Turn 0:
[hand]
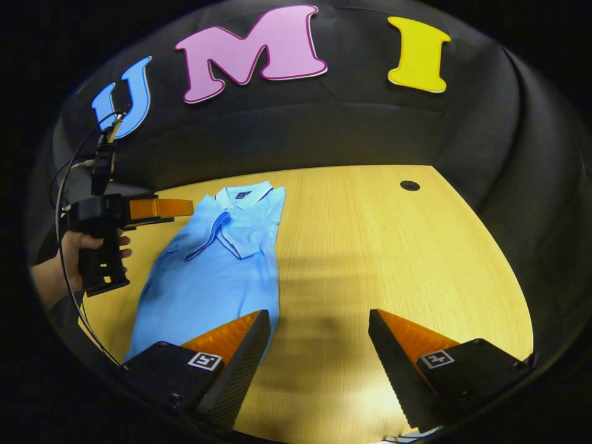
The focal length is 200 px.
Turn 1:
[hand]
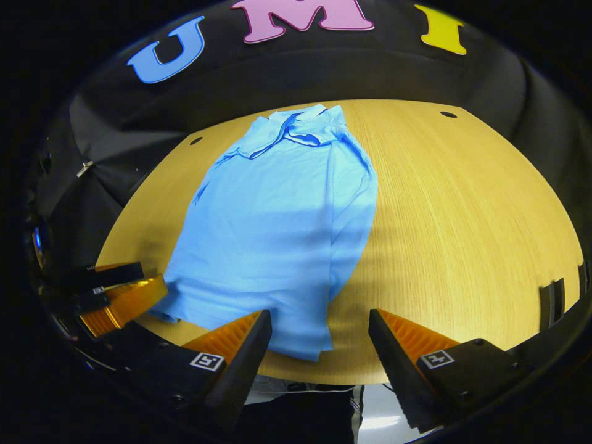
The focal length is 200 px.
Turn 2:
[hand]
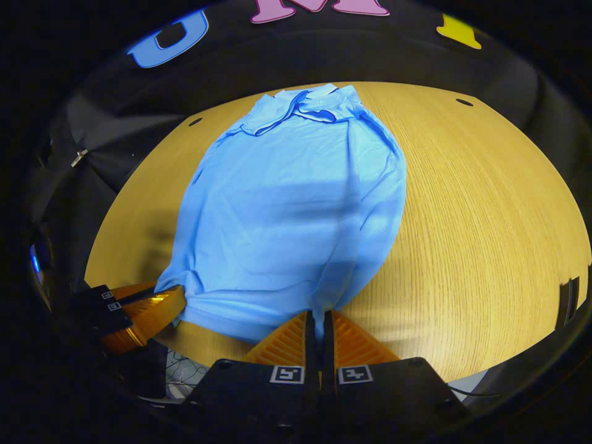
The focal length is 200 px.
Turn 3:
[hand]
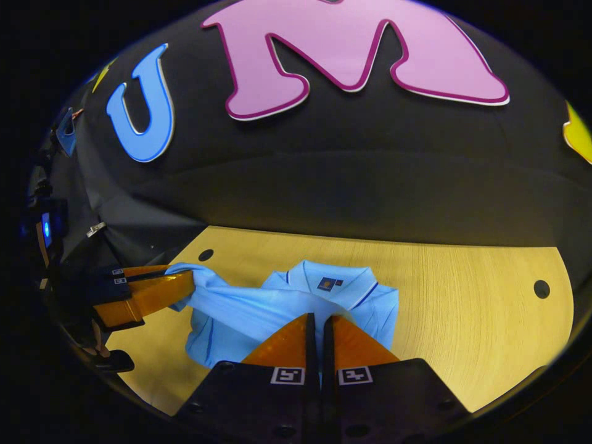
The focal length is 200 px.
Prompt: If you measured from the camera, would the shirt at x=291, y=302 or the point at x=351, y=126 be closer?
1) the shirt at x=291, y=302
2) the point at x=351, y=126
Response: 1)

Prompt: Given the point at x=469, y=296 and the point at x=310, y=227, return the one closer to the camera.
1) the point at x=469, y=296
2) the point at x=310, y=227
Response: 1)

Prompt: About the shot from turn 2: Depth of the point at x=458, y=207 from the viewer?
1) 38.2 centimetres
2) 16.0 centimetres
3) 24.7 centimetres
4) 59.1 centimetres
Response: 2)

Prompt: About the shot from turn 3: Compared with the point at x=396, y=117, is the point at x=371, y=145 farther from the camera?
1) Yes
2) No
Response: 1)

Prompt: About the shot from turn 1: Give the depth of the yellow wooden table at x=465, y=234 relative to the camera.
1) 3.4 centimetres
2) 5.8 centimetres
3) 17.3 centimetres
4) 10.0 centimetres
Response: 3)

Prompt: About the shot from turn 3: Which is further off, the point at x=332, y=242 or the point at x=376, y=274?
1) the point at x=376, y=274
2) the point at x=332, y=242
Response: 2)

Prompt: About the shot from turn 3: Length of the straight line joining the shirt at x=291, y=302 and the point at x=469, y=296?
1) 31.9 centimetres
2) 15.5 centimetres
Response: 1)

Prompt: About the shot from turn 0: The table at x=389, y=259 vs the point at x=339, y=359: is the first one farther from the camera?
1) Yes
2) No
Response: 1)

